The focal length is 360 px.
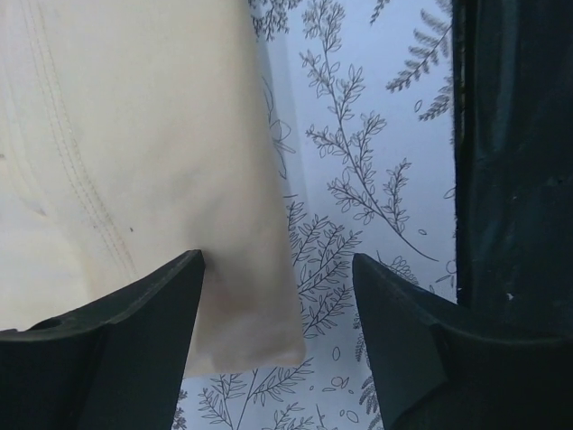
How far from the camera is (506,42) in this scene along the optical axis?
15.3cm

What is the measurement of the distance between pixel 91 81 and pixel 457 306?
14.7 centimetres

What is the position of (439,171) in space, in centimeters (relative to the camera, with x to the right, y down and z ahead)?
(7.1, -2.0, 16.4)

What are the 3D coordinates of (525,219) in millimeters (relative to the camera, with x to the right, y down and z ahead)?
(114, 2, 168)

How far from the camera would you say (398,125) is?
159 mm

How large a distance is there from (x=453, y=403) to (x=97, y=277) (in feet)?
0.490

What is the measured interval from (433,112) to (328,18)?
0.202 ft

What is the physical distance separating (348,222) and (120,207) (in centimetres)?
10.1

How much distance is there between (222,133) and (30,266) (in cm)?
12.0

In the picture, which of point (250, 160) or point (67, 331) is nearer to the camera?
point (67, 331)

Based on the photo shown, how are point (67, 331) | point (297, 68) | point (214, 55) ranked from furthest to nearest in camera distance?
point (297, 68)
point (214, 55)
point (67, 331)

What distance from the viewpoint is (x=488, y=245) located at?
0.171m

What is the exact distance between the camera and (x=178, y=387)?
0.377 ft

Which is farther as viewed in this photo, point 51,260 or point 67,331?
point 51,260

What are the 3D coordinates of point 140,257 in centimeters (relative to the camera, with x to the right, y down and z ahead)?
(-6.4, 1.8, 15.2)

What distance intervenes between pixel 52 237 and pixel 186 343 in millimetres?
93

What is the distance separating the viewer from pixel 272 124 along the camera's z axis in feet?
0.525

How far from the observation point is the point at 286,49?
153 millimetres

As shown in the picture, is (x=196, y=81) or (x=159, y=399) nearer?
(x=159, y=399)

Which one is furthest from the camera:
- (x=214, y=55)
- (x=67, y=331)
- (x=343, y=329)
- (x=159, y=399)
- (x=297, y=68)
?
(x=343, y=329)

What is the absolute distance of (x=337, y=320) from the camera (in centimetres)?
17.9

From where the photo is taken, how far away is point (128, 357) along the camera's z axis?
7.7 centimetres

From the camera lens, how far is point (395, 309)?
0.095 meters
